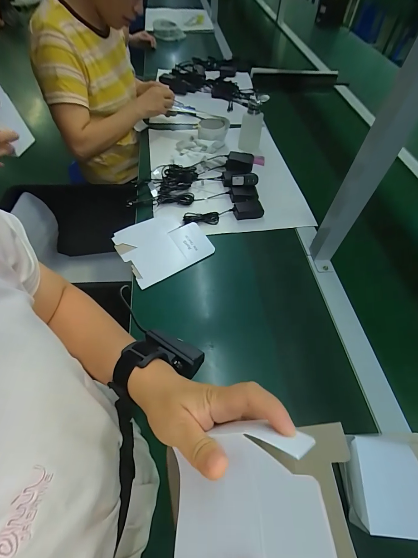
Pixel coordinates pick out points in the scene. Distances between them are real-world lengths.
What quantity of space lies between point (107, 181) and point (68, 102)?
0.288 metres

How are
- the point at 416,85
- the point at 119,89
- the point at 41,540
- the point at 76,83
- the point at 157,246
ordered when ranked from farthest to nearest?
the point at 119,89
the point at 76,83
the point at 157,246
the point at 416,85
the point at 41,540

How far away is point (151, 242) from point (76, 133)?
384 millimetres

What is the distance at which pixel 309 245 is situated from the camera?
65.2 centimetres

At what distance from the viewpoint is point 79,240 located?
1.049m

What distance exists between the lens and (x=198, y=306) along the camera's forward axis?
2.144ft

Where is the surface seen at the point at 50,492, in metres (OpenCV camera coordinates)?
(-0.096, 0.129, 0.163)

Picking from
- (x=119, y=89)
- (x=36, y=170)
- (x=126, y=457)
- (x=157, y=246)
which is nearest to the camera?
(x=126, y=457)

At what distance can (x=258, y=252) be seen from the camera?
63.9cm

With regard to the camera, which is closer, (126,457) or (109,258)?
(126,457)

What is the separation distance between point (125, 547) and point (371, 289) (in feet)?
2.131

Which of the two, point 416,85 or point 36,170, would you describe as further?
point 36,170

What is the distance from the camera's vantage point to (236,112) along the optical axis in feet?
3.375

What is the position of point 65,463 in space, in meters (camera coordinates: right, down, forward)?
(-0.093, 0.120, 0.176)

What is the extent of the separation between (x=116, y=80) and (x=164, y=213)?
456 millimetres

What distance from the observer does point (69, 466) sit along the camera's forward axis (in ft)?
0.590

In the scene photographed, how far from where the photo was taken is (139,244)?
2.031ft

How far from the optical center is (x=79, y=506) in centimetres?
18.8

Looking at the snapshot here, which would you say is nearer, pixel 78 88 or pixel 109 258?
pixel 78 88

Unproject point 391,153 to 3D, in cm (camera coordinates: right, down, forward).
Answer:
(29.3, -20.1, 43.3)

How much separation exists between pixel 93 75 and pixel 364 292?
2.936 ft

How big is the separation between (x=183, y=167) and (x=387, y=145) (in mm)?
505

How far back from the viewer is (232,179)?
0.709 metres
